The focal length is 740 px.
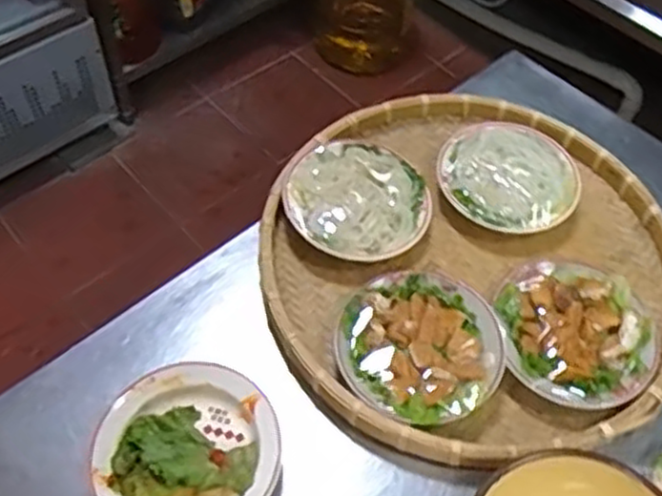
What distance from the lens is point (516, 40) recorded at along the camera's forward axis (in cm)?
175.6

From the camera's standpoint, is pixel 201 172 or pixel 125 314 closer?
pixel 125 314

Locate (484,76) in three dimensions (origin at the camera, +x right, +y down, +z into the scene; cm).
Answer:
(19.0, -21.2, 89.3)

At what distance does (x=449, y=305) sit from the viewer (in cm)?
67.4

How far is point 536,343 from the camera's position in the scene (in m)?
0.653

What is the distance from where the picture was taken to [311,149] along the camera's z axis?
0.745 metres

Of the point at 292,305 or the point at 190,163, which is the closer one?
the point at 292,305

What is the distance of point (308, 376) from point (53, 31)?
0.811 m

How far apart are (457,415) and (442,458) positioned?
3.7 centimetres

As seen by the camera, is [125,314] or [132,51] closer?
[125,314]

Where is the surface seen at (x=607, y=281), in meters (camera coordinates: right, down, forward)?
(0.258, 0.031, 0.682)

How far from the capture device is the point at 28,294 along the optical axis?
1.297 metres

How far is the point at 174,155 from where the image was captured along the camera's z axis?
1.480m

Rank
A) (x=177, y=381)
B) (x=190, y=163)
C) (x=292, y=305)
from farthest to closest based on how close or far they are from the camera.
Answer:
(x=190, y=163) → (x=292, y=305) → (x=177, y=381)

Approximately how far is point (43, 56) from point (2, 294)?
1.330 ft

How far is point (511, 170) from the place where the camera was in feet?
2.466

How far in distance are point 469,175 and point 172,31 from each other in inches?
34.74

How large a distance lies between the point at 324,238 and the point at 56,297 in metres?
0.784

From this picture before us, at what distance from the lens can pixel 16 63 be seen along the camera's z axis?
113.9 centimetres

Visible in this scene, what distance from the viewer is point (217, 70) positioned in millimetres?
1559

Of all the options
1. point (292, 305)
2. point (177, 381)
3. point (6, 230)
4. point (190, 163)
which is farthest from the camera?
point (190, 163)

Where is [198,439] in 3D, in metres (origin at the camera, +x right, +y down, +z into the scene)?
(-0.105, 0.152, 0.606)

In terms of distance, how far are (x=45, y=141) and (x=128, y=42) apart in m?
0.233
